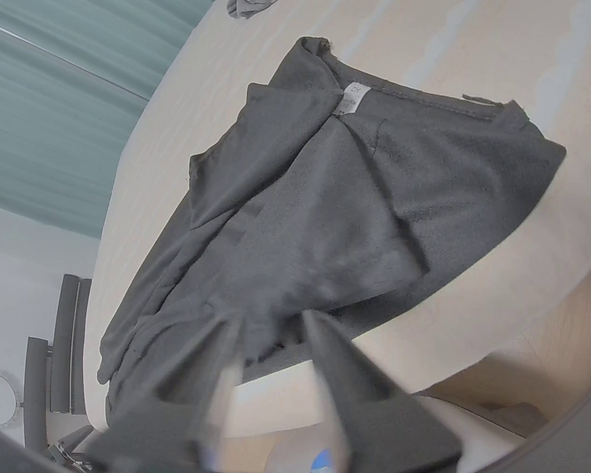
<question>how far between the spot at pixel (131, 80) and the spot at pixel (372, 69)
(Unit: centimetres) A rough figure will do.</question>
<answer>~173 cm</answer>
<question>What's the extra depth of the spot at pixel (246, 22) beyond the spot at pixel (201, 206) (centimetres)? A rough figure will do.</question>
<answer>11 cm behind.</answer>
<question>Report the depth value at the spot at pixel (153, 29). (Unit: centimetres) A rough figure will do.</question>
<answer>97 cm or so.</answer>
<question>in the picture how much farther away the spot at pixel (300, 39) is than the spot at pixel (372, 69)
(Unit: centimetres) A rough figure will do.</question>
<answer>Looks like 3 cm.</answer>
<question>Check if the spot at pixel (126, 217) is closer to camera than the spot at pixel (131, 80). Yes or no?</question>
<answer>Yes</answer>
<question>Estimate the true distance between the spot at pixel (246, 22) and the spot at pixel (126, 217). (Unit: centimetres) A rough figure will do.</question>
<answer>It's about 54 cm.</answer>
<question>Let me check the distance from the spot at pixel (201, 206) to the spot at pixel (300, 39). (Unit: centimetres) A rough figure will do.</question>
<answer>Roughly 19 cm.</answer>
